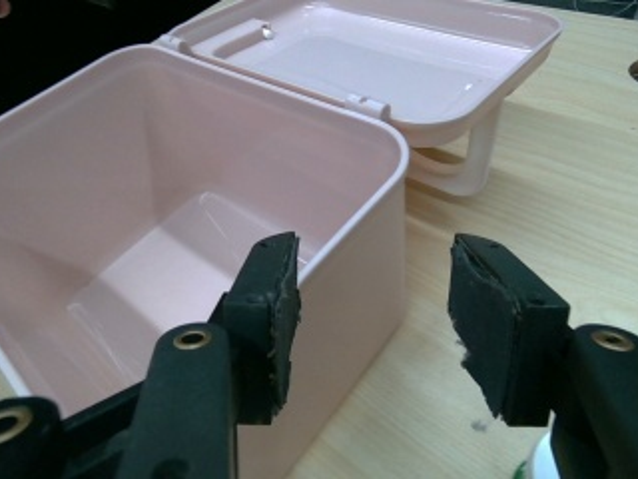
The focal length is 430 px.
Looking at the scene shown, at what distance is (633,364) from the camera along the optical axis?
0.198 ft

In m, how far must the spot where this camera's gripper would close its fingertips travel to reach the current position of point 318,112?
0.108

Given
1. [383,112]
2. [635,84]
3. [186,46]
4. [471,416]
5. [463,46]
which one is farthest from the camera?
[635,84]

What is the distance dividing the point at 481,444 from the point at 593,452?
0.558 ft

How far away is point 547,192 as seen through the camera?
30.1 cm

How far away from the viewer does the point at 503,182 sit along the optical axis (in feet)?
1.033

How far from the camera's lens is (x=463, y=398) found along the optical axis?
22.6 cm

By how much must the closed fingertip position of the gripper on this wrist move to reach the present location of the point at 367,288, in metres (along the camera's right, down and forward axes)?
(0.008, 0.015, 0.075)

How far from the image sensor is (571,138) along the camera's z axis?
13.02 inches

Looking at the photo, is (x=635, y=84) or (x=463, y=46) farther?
(x=635, y=84)

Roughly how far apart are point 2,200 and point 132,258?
0.298ft

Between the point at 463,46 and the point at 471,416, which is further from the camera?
the point at 463,46

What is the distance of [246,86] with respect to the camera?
22.3 cm

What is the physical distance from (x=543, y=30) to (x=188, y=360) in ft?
0.948

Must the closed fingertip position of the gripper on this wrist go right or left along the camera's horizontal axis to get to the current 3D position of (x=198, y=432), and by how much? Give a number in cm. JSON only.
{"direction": "left", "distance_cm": 2.8}

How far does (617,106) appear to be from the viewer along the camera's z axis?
34.4 centimetres

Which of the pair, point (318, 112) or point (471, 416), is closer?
point (318, 112)

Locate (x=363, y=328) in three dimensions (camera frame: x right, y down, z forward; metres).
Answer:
(0.022, 0.042, 0.206)

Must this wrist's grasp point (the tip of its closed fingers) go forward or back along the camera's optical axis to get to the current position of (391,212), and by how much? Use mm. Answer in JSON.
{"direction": "forward", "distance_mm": 58}

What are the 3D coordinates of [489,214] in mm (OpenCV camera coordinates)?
(119, -17, 298)

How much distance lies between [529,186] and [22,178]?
1.079ft

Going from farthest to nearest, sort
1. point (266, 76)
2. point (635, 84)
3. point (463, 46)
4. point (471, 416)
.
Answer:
point (635, 84) → point (463, 46) → point (266, 76) → point (471, 416)

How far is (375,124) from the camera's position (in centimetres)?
17.7

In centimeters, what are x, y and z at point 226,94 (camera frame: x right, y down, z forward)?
(-5.1, -8.0, 24.1)

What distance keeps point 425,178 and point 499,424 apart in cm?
15.9

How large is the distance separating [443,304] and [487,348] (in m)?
0.188

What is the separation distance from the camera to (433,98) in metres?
0.252
